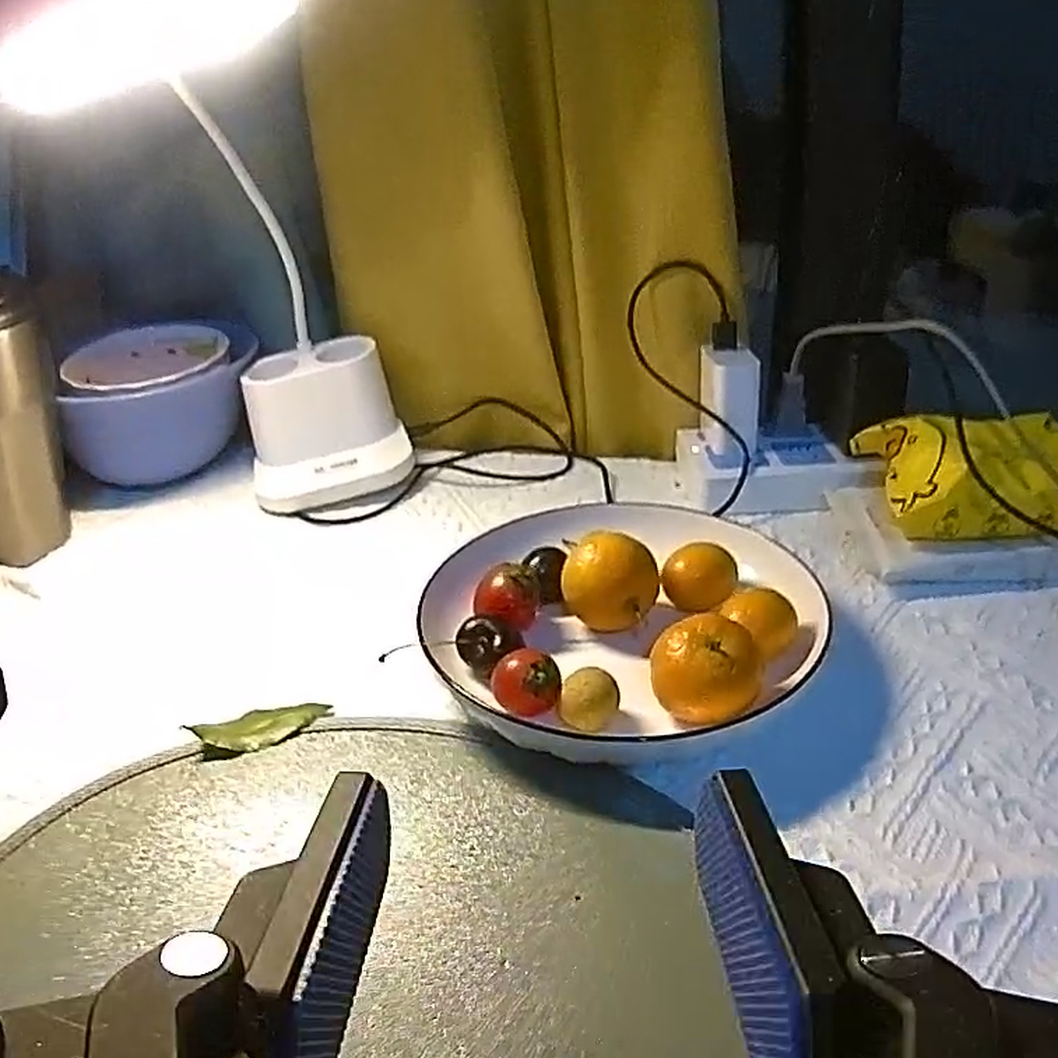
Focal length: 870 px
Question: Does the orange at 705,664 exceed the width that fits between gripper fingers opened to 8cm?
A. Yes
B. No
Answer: B

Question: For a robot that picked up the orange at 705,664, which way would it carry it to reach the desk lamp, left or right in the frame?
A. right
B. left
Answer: B

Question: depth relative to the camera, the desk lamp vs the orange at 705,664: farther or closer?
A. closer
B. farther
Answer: B

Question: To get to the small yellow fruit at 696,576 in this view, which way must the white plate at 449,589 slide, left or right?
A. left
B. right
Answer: B

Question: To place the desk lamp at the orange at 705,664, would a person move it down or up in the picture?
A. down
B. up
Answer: A

